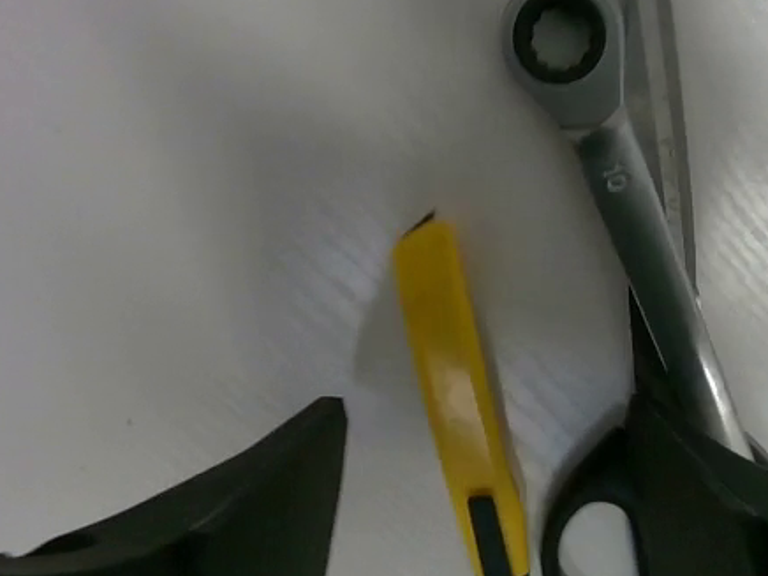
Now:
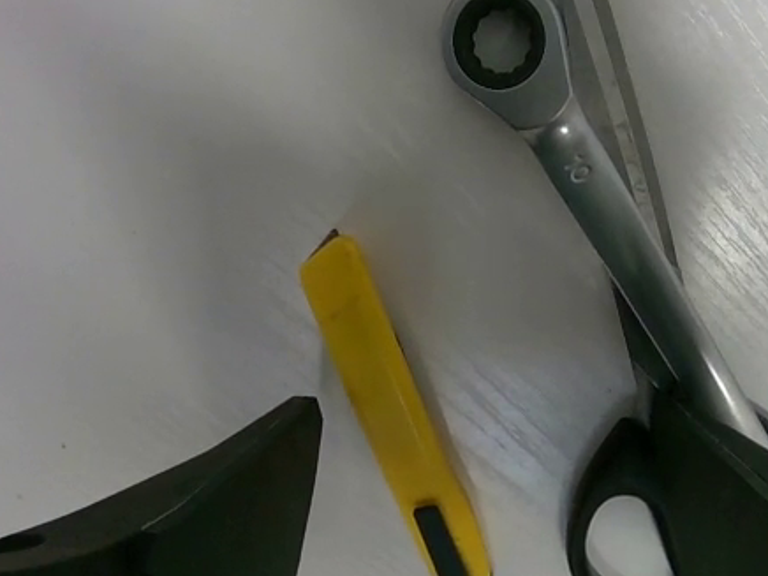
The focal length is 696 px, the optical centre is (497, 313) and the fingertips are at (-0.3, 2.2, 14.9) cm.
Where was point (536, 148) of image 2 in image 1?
[579, 151]
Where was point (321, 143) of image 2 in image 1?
[374, 134]
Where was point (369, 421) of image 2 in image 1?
[430, 409]
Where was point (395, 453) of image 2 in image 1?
[455, 440]
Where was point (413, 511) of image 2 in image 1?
[466, 501]
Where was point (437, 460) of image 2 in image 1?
[496, 452]
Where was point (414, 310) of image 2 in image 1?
[481, 296]
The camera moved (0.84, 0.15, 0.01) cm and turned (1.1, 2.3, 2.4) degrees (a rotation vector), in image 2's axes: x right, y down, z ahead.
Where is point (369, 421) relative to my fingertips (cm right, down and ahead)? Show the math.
In image 1: (430, 409)
Lens distortion: small
Without the rotation = (430, 409) rotated by (-1.1, -2.3, -2.4) degrees = (406, 426)
Shift in x = 406 - 369 = 37 px
Pixels from centre = 406 - 497 = -91 px
Depth = (focal length * move right - pixels from centre * move ahead) / shift = (696 * 0.84 - (-91) * 0.01) / 37 = (584.64 - (-0.91)) / 37 = 585.55 / 37 = 15.8 cm
Right of the camera = (x - centre x) * depth / focal length = (369 - 497) * 15.8 / 696 = -2.9 cm
Down from the camera = (y - centre y) * depth / focal length = (421 - 313) * 15.8 / 696 = 2.5 cm
Offset = (right, down, depth) - fingertips = (-2.9, 2.5, 15.8) - (-0.3, 2.2, 14.9) = (-2.6, 0.3, 0.9) cm
If I closed now, would that point be between the fingertips? maybe
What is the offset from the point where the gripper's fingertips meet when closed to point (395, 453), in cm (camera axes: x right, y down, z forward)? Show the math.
In image 1: (455, 440)
Lens distortion: small
Without the rotation = (455, 440) rotated by (-1.1, -2.3, -2.4) degrees = (432, 457)
Shift in x = 432 - 395 = 37 px
Pixels from centre = 432 - 497 = -65 px
Depth = (focal length * move right - pixels from centre * move ahead) / shift = (696 * 0.84 - (-65) * 0.01) / 37 = (584.64 - (-0.65)) / 37 = 585.29 / 37 = 15.8 cm
Right of the camera = (x - centre x) * depth / focal length = (395 - 497) * 15.8 / 696 = -2.3 cm
Down from the camera = (y - centre y) * depth / focal length = (453 - 313) * 15.8 / 696 = 3.2 cm
Offset = (right, down, depth) - fingertips = (-2.3, 3.2, 15.8) - (-0.3, 2.2, 14.9) = (-2.0, 1.0, 0.9) cm
If I closed now, would that point be between the fingertips? maybe
